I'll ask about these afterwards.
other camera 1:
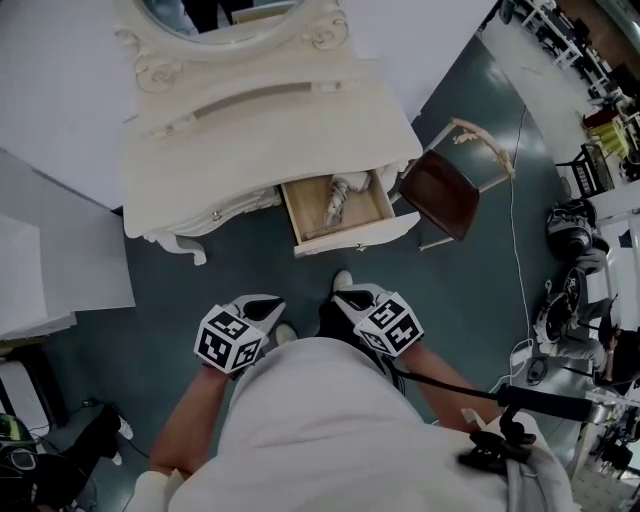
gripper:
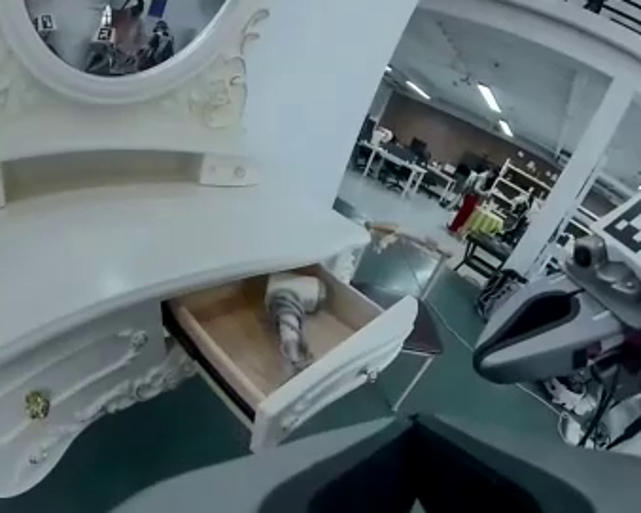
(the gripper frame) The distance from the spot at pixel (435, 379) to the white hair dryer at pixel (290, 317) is 130 cm.
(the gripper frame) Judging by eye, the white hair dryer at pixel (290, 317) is 52 cm from the camera.
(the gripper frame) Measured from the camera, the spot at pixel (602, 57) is 139 cm away.
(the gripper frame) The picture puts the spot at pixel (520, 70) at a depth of 274 cm.
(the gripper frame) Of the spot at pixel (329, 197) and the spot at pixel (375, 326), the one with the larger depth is the spot at pixel (329, 197).
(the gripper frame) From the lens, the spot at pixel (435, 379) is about 144 cm away.
